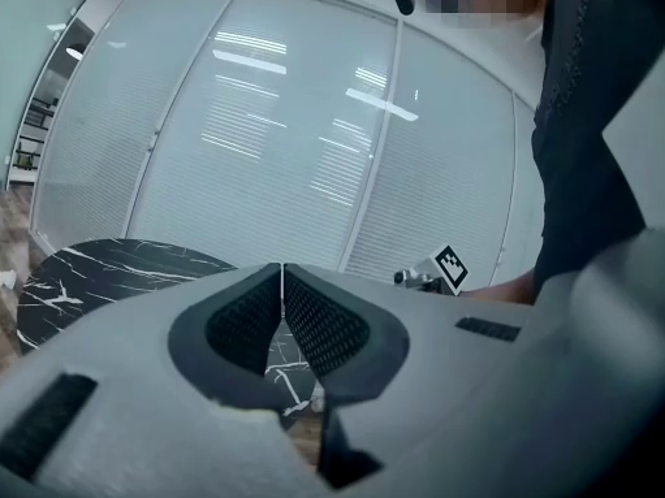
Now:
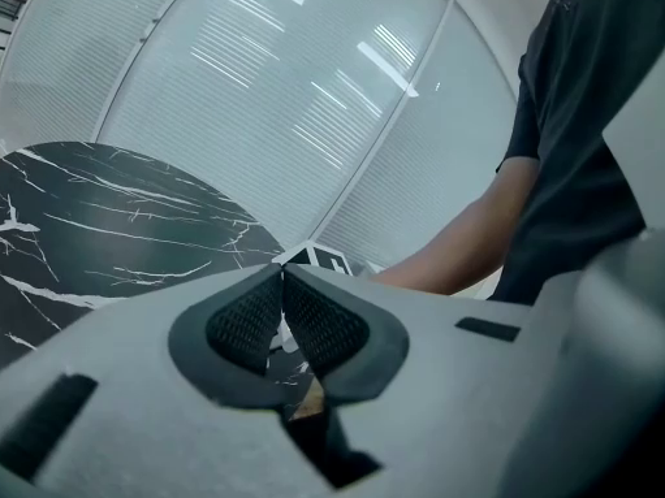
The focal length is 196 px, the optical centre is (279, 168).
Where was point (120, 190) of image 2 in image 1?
[142, 274]
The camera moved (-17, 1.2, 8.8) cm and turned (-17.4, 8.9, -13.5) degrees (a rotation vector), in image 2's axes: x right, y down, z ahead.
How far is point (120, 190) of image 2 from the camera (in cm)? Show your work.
Match in image 1: (142, 274)
Lens distortion: too large to triangulate
Estimated depth ≈ 39.5 cm
